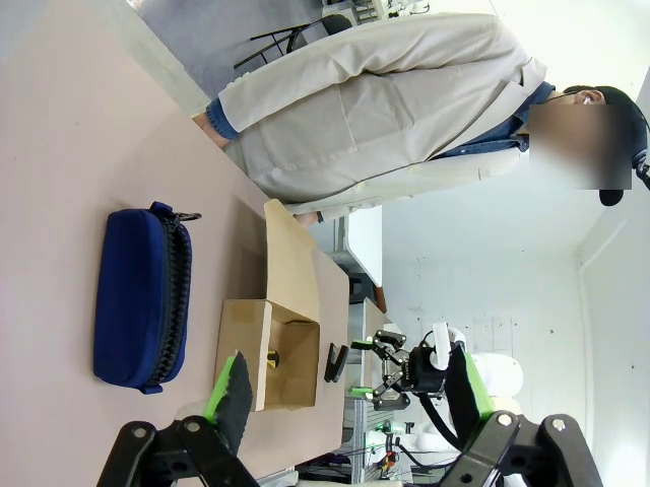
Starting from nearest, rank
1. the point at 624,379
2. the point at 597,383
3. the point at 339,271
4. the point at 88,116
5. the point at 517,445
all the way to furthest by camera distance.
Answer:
1. the point at 517,445
2. the point at 88,116
3. the point at 339,271
4. the point at 624,379
5. the point at 597,383

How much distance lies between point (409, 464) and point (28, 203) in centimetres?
267.8

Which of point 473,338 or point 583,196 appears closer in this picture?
point 583,196

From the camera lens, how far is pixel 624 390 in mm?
1939

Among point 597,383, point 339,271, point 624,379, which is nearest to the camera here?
point 339,271

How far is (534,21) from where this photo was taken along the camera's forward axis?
1.623 metres

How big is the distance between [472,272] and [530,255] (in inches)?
23.52

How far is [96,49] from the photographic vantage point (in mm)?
368

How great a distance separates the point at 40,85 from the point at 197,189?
0.314 m

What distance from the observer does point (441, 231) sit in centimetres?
297.6

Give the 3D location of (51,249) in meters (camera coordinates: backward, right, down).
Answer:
(-0.321, -0.297, 0.000)

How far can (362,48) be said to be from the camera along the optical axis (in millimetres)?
582

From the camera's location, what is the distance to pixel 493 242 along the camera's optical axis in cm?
303.0

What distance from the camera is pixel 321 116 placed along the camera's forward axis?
0.698 metres

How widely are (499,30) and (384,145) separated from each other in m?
0.319

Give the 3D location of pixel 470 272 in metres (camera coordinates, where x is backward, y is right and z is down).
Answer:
(-3.293, 1.373, 0.222)

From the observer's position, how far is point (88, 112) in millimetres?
368

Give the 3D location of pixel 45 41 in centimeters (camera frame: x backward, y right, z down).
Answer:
(-28.9, -33.0, -24.5)

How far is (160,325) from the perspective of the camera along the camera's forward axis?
35.9 cm

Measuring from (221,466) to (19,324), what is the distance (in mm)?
342

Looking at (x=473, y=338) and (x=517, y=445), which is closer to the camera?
(x=517, y=445)

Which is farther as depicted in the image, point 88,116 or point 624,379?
point 624,379

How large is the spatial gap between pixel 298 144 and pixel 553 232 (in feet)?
9.233
